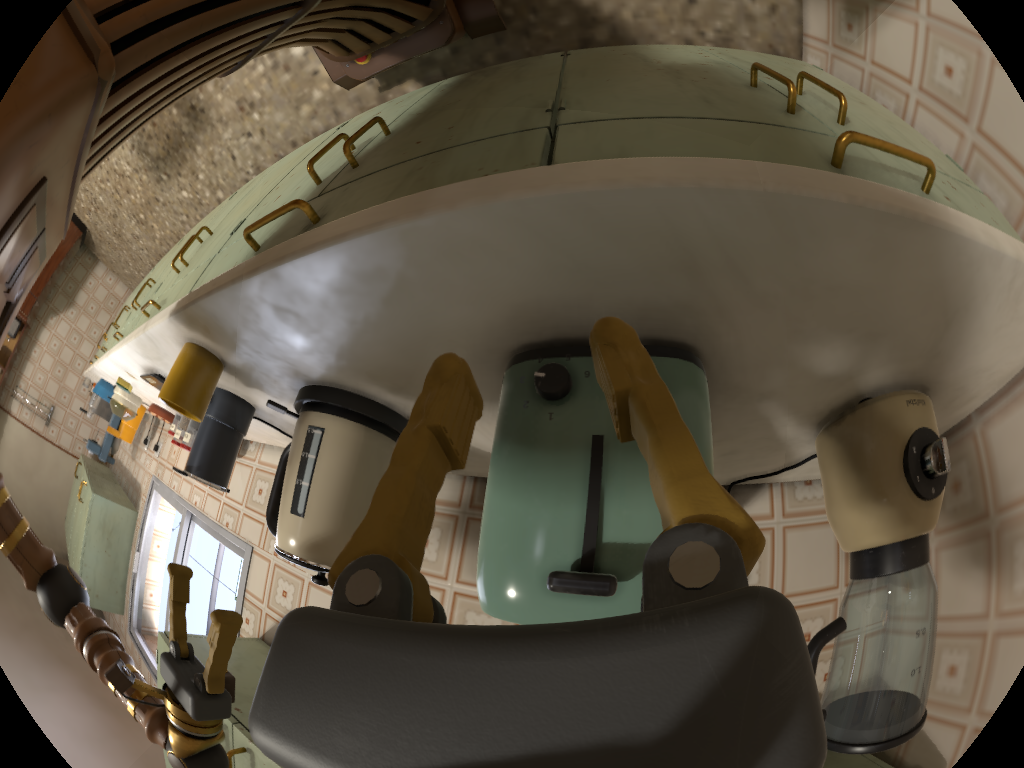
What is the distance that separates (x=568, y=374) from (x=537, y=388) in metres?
0.021

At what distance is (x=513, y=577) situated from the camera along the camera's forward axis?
0.593 ft

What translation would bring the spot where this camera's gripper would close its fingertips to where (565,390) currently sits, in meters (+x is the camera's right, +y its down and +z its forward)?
(0.025, 0.010, 0.081)

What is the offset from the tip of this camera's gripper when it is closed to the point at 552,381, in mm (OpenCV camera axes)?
(17, 4, 82)

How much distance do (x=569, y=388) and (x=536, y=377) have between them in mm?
22

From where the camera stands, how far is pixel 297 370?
1.204ft

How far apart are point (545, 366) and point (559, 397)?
2.2 centimetres

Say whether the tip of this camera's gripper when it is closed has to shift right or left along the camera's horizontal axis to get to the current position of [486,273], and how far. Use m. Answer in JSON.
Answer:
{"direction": "left", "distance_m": 0.023}

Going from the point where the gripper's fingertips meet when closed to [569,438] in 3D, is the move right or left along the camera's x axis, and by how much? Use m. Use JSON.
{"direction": "right", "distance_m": 0.026}

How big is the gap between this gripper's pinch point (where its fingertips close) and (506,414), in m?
0.106

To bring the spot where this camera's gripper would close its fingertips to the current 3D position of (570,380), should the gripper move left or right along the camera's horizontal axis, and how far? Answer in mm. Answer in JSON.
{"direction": "right", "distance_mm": 29}

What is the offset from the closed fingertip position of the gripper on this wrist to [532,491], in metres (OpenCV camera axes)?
(0.004, 0.069, 0.065)

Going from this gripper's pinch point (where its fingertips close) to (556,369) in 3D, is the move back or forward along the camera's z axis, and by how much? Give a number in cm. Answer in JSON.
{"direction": "forward", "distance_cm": 8.6}

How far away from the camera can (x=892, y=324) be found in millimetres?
147

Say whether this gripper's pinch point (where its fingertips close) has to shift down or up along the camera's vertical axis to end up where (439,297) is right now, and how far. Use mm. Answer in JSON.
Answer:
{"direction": "up", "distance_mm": 52}

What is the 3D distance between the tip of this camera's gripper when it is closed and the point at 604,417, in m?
0.091

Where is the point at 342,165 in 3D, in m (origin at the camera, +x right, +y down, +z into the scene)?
(-0.248, -0.319, 0.405)

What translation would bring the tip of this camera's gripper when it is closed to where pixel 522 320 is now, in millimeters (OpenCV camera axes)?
(-1, -37, 99)

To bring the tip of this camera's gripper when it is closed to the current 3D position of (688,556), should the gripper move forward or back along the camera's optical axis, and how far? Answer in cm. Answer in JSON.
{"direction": "back", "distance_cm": 8.6}

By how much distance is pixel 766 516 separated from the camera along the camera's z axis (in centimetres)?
49.0
